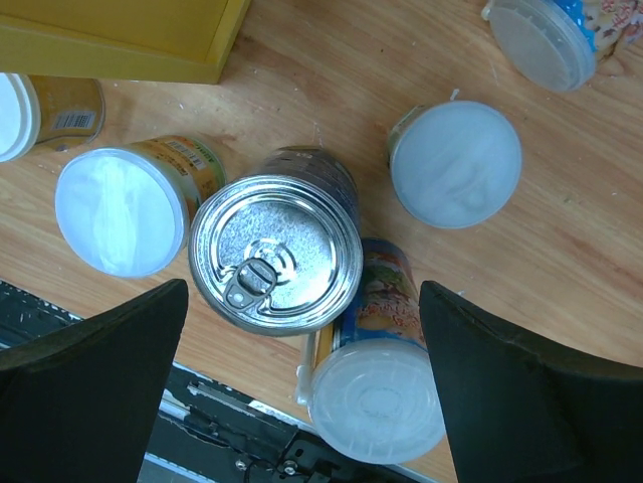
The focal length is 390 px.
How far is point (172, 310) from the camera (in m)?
0.14
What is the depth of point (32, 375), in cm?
7.3
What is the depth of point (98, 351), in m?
0.09
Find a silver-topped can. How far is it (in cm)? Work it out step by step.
Location: (275, 246)
Edges: (189, 251), (359, 234)
Span in pixels = √((359 − 189)² + (251 − 234)²) = 171 px
Real span ≈ 8.4 cm
Depth = focal length × real span ÷ span in pixels = 390 × 8.4 ÷ 171 = 19.2 cm
